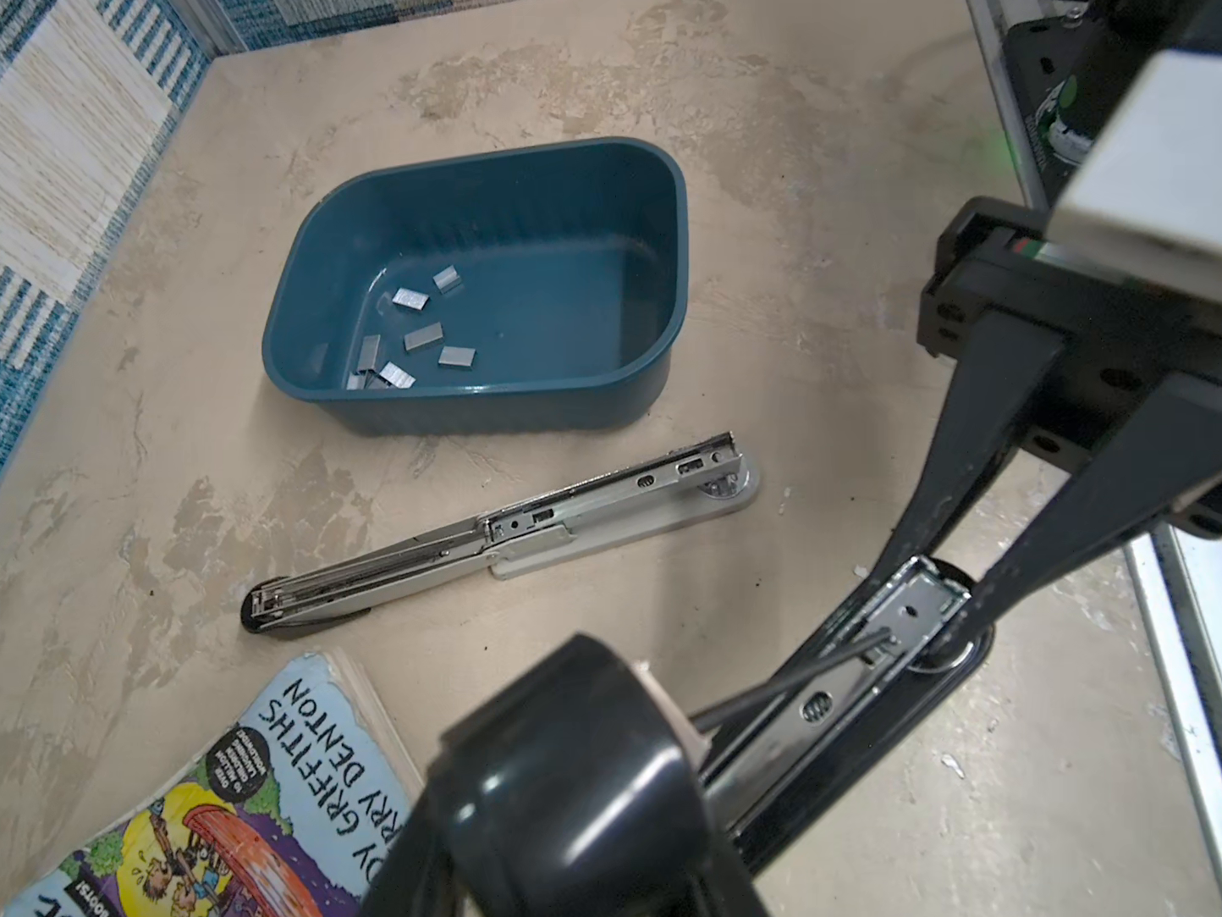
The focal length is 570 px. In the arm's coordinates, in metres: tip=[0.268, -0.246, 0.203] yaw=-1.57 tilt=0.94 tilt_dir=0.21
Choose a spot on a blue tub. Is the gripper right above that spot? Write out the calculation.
Blue tub: pixel (553, 224)
Where the gripper would land: (667, 781)
Error right in the picture ≈ -0.046 m
Error up in the picture ≈ 0.318 m
Picture right, in the arm's axes = (cos(yaw), sin(yaw)) = (cos(-1.57), sin(-1.57)) = (0.001, -1.000)
Picture up, in the arm's axes = (-sin(yaw), cos(yaw)) = (1.000, 0.001)
Move = error right · picture right + error up · picture up = -0.046 · (0.001, -1.000) + 0.318 · (1.000, 0.001) = (0.318, 0.046) m
Goal = tip + move = (0.268, -0.246) + (0.318, 0.046) = (0.586, -0.200) m
Distance to move = √(0.318² + 0.046²) = 0.321 m
Lined up (within 0.02 m)? 0.321 ≥ 0.02, so no
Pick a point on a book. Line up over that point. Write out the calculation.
Book: pixel (203, 905)
Where the gripper would land: (667, 781)
Error right in the picture ≈ -0.207 m
Error up in the picture ≈ -0.046 m
Picture right, in the arm's axes = (cos(yaw), sin(yaw)) = (cos(-1.57), sin(-1.57)) = (0.001, -1.000)
Picture up, in the arm's axes = (-sin(yaw), cos(yaw)) = (1.000, 0.001)
Move = error right · picture right + error up · picture up = -0.207 · (0.001, -1.000) + (-0.046) · (1.000, 0.001) = (-0.046, 0.207) m
Goal = tip + move = (0.268, -0.246) + (-0.046, 0.207) = (0.222, -0.039) m
Distance to move = √((-0.046)² + 0.207²) = 0.212 m
Lined up to begin with (within 0.02 m)? 0.212 ≥ 0.02, so no
